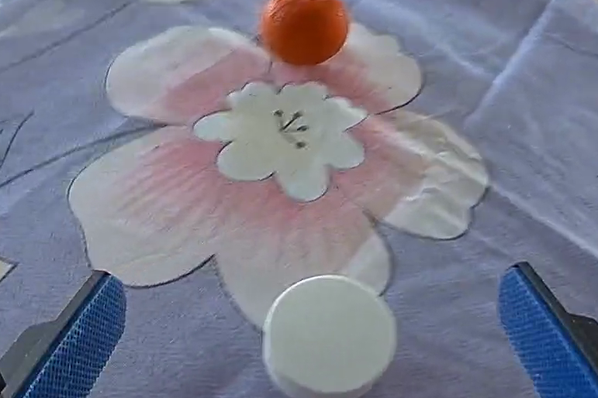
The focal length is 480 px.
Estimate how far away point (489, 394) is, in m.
0.117
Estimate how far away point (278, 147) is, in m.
0.174
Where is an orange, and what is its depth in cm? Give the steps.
Pixel: (302, 21)
Opposite edges: (260, 26), (348, 26)
Size in the image = 348 − 260 = 88 px
Physical size ≈ 3.7 cm
Distance from the camera = focal length × physical size ÷ size in the image = 480 × 3.7 ÷ 88 = 20.2 cm
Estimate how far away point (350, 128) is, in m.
0.183
